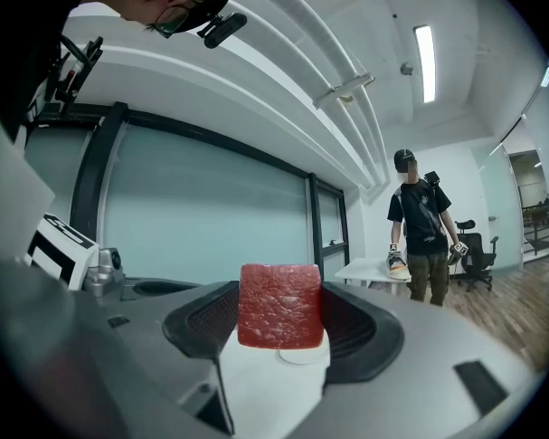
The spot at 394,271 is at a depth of 80.9 cm.
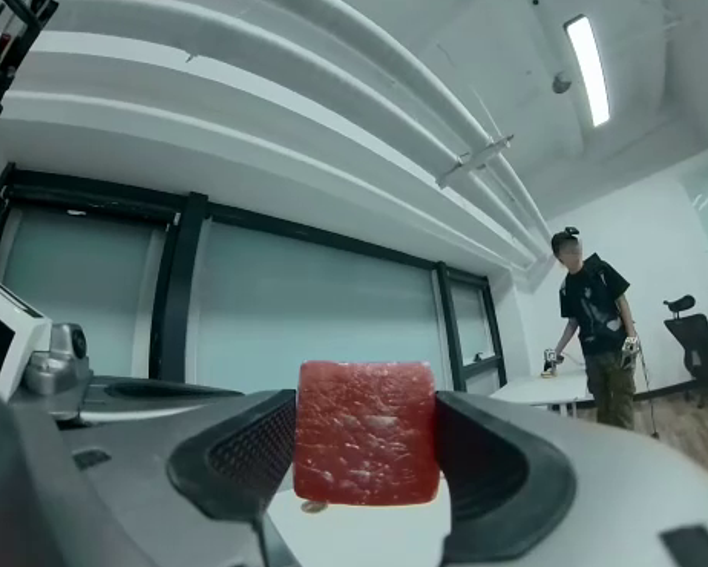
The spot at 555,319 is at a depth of 240.4 cm.
